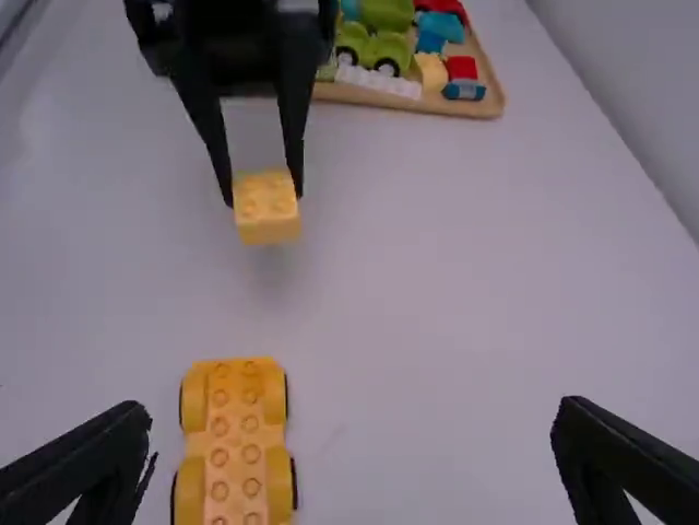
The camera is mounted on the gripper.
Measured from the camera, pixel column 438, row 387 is 287 millimeters away.
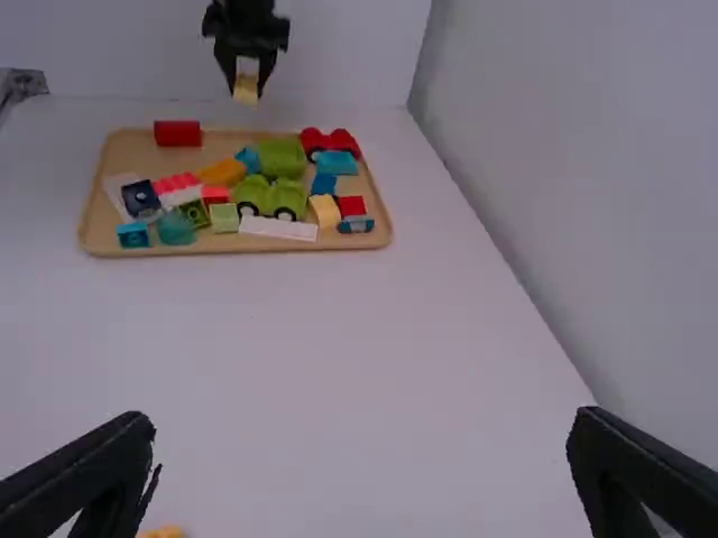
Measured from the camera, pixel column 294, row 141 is 645 millimeters away.
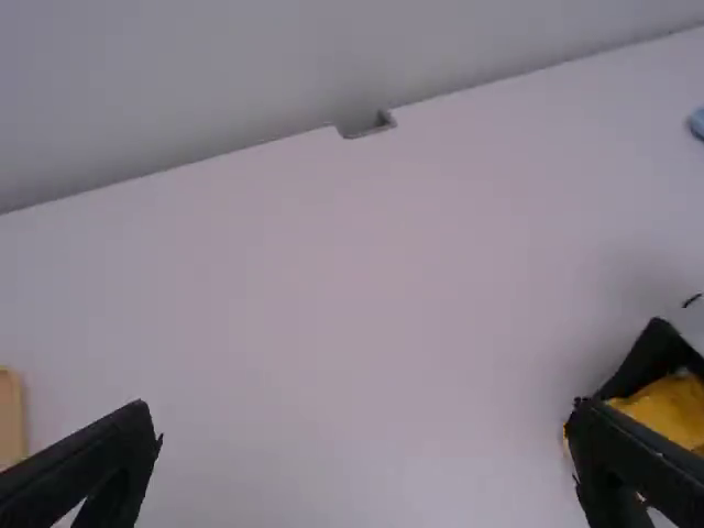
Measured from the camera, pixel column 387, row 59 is 472 millimeters away.
